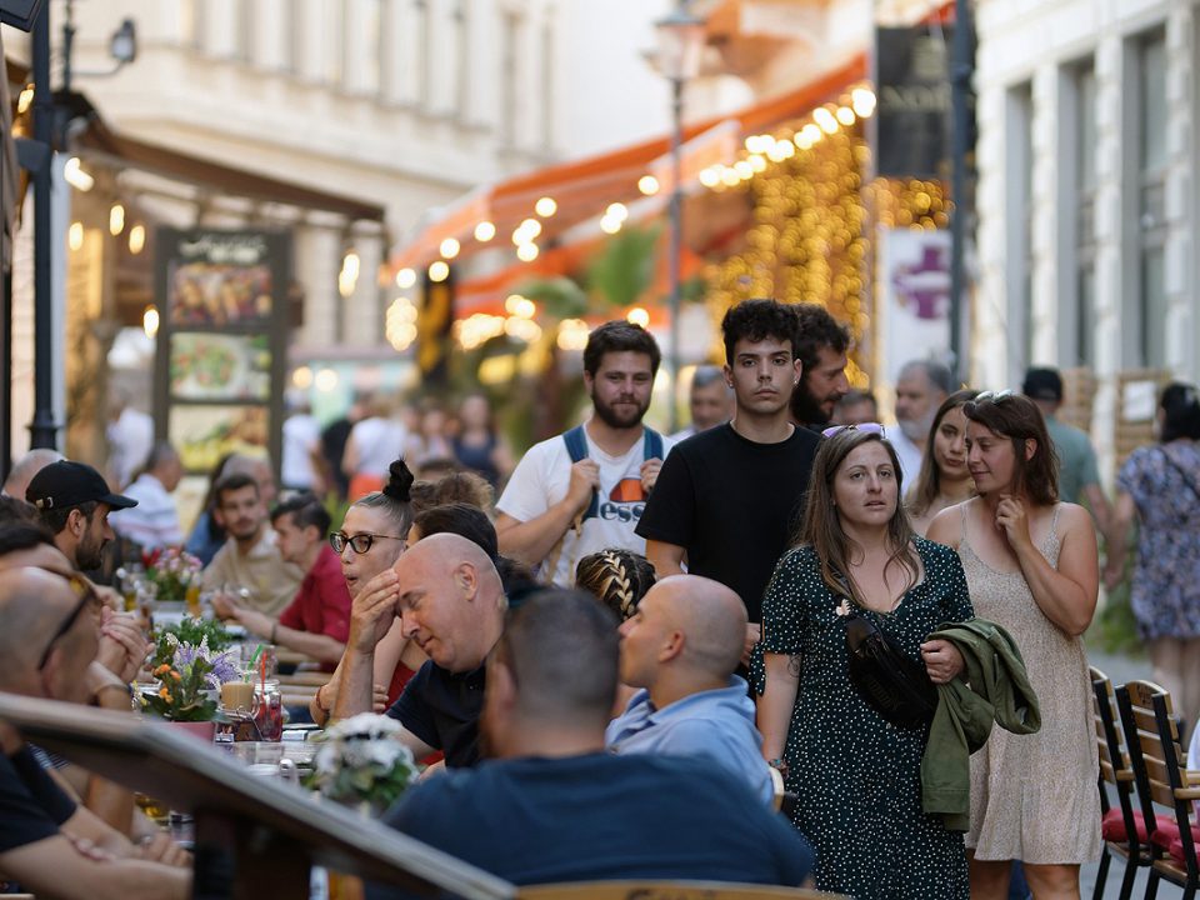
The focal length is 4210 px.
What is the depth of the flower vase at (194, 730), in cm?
1099.4
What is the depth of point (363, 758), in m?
7.59
